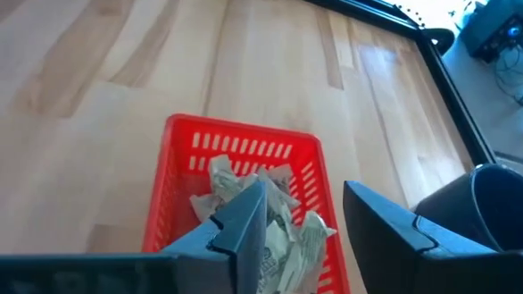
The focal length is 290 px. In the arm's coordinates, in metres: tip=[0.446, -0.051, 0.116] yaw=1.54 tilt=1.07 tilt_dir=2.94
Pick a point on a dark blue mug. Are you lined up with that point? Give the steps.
Dark blue mug: pixel (486, 206)
Where the gripper would land if it went straight down: (244, 281)
Offset right in the image ≈ 0.207 m
Offset up in the image ≈ 0.068 m
Image right, in the arm's axes = (cos(yaw), sin(yaw)) = (cos(1.54), sin(1.54)) = (0.031, 1.000)
Image up, in the arm's axes = (-sin(yaw), cos(yaw)) = (-1.000, 0.031)
Move = offset right * image right + offset up * image up = 0.207 * (0.031, 1.000) + 0.068 * (-1.000, 0.031) = (-0.062, 0.209) m
New position = tip + move = (0.446, -0.051) + (-0.062, 0.209) = (0.384, 0.158) m
Distance to move = sqrt((-0.062)^2 + 0.209^2) = 0.218 m
Lined up (within 0.02 m)? 0.218 >= 0.02, so no
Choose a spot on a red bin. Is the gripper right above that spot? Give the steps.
Red bin: pixel (183, 180)
Where the gripper would land if it went straight down: (244, 281)
Offset right in the image ≈ -0.056 m
Offset up in the image ≈ 0.066 m
Image right, in the arm's axes = (cos(yaw), sin(yaw)) = (cos(1.54), sin(1.54)) = (0.031, 1.000)
Image up, in the arm's axes = (-sin(yaw), cos(yaw)) = (-1.000, 0.031)
Move = offset right * image right + offset up * image up = -0.056 * (0.031, 1.000) + 0.066 * (-1.000, 0.031) = (-0.068, -0.054) m
New position = tip + move = (0.446, -0.051) + (-0.068, -0.054) = (0.378, -0.105) m
Distance to move = sqrt((-0.068)^2 + (-0.054)^2) = 0.087 m
Lined up (within 0.02 m)? 0.087 >= 0.02, so no
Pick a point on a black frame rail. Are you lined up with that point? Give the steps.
Black frame rail: pixel (446, 81)
Where the gripper would land if it went straight down: (244, 281)
Offset right in the image ≈ 0.292 m
Offset up in the image ≈ 0.315 m
Image right, in the arm's axes = (cos(yaw), sin(yaw)) = (cos(1.54), sin(1.54)) = (0.031, 1.000)
Image up, in the arm's axes = (-sin(yaw), cos(yaw)) = (-1.000, 0.031)
Move = offset right * image right + offset up * image up = 0.292 * (0.031, 1.000) + 0.315 * (-1.000, 0.031) = (-0.306, 0.302) m
New position = tip + move = (0.446, -0.051) + (-0.306, 0.302) = (0.140, 0.251) m
Distance to move = sqrt((-0.306)^2 + 0.302^2) = 0.430 m
Lined up (within 0.02 m)? 0.430 >= 0.02, so no
